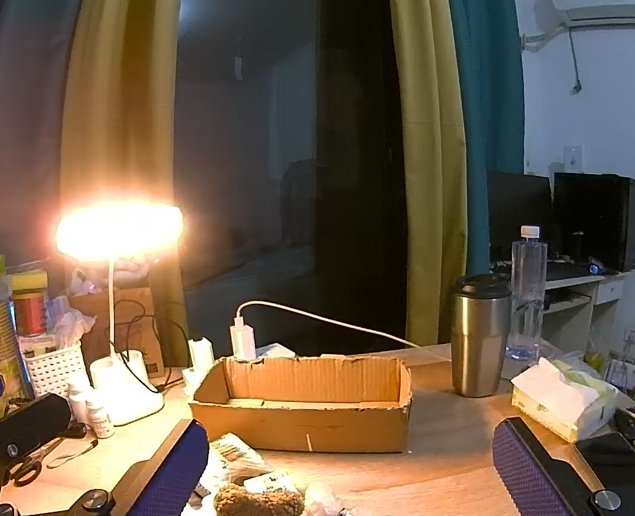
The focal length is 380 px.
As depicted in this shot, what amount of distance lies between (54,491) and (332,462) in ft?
1.133

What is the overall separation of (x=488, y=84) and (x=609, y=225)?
844mm

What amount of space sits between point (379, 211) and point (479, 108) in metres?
0.480

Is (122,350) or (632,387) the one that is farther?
(632,387)

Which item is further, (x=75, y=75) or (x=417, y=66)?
(x=417, y=66)

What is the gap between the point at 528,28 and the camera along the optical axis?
1.719 meters

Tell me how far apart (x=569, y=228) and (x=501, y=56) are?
0.886 meters

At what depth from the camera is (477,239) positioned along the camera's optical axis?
1.115m

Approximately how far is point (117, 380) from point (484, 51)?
171.8 centimetres

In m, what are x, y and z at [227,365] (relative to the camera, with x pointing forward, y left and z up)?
(0.519, 0.132, -0.152)

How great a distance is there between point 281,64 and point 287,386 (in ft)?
3.147

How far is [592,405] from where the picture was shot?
1.065 feet

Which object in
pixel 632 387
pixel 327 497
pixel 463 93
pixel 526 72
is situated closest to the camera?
pixel 327 497

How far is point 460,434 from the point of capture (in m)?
0.399

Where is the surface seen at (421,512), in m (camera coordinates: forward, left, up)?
(0.284, -0.094, -0.235)

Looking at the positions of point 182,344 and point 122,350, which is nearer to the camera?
point 122,350

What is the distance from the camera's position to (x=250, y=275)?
40.32 inches

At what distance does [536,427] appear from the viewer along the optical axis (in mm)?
379

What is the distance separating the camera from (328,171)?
1.129m

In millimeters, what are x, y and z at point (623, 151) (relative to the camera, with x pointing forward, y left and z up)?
(1447, -1561, 637)

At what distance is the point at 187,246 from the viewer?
35.90 inches

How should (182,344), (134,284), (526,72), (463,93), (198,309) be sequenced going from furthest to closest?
(526,72)
(463,93)
(198,309)
(182,344)
(134,284)

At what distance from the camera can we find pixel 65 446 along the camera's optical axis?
15.30 inches
